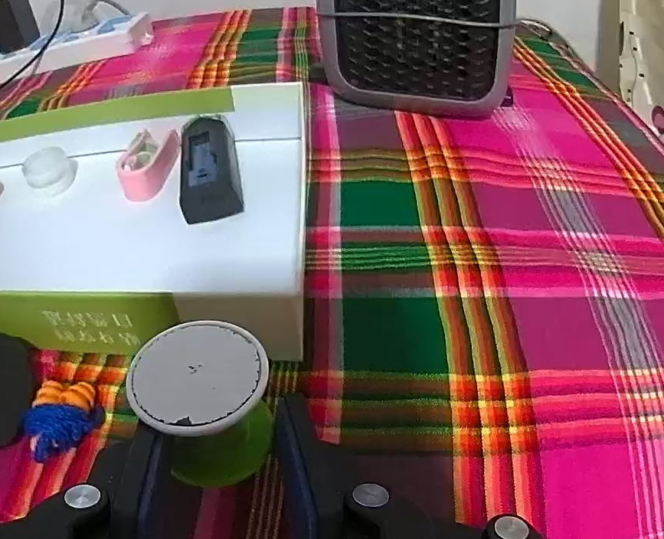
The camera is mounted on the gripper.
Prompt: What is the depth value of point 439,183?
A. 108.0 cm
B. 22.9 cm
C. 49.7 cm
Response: B

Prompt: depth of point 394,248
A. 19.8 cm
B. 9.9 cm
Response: A

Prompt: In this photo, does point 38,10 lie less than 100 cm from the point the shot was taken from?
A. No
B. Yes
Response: B

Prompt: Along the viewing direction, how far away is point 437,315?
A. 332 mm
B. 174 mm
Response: B

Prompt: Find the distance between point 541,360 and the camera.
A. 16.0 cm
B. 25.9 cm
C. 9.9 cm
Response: A

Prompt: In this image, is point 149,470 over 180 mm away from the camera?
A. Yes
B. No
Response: B

